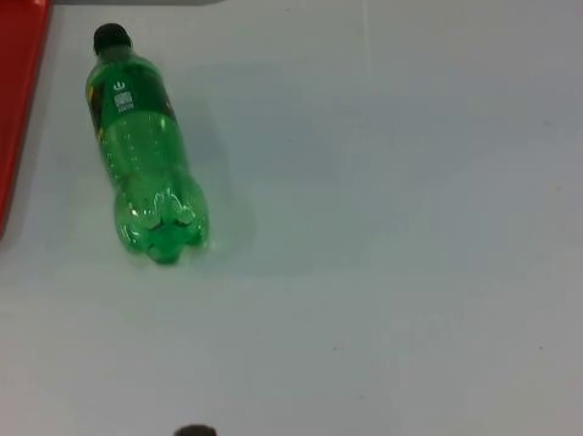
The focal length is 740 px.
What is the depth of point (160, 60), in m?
0.655
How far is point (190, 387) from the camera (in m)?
0.443
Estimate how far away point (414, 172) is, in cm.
55.9
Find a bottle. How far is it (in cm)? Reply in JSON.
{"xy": [161, 218], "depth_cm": 47.6}
